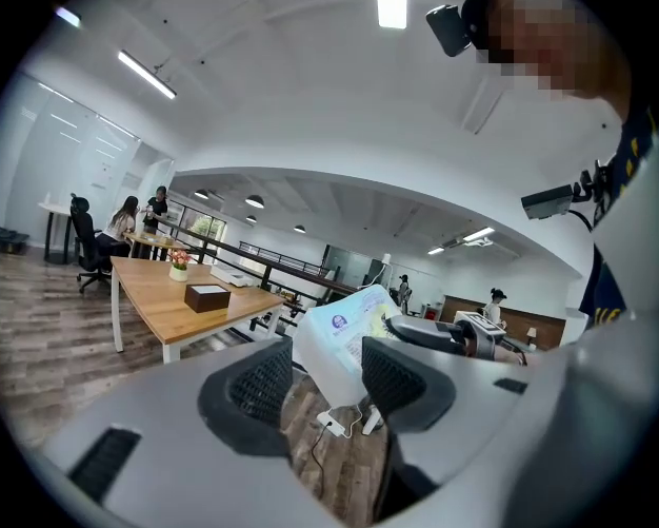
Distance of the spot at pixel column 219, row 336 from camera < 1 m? No
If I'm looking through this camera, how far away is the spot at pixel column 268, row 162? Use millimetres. About 1858 mm from the camera.
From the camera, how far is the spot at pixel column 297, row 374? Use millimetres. Roughly 1417 mm.
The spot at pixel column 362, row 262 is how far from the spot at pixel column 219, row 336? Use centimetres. roughly 631.6 cm
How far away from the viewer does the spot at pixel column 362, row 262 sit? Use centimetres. It's roughly 712.7 cm from the lens.
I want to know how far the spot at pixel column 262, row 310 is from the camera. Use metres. Somewhere near 0.990 m.
